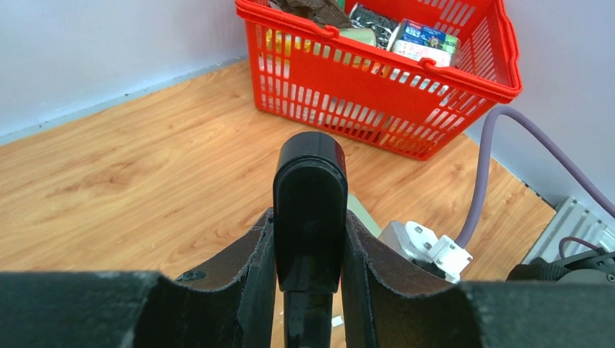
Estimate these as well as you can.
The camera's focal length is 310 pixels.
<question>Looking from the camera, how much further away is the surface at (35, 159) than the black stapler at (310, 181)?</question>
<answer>40.0cm.</answer>
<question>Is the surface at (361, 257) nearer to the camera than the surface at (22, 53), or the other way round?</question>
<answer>The surface at (361, 257).</answer>
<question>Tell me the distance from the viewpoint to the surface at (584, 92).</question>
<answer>58.0cm.</answer>
